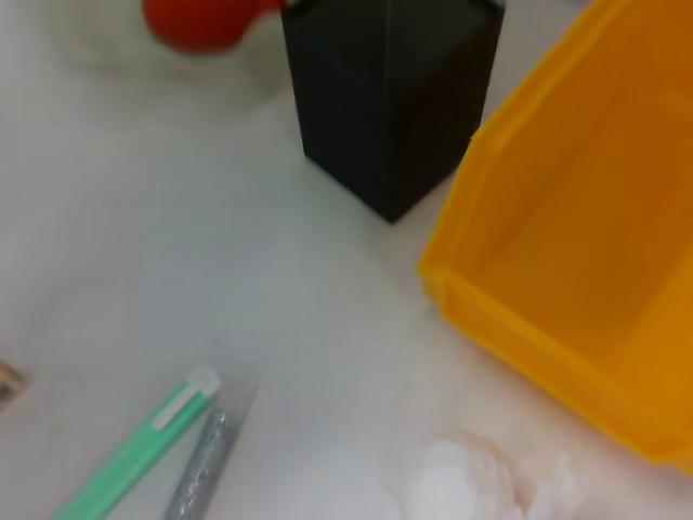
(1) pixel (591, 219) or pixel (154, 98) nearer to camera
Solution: Pixel (591, 219)
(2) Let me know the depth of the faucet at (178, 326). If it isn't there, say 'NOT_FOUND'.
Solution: NOT_FOUND
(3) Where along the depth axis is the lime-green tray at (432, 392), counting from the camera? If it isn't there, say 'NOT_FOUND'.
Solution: NOT_FOUND
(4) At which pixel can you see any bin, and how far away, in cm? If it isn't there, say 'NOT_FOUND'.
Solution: (574, 239), 36.7 cm
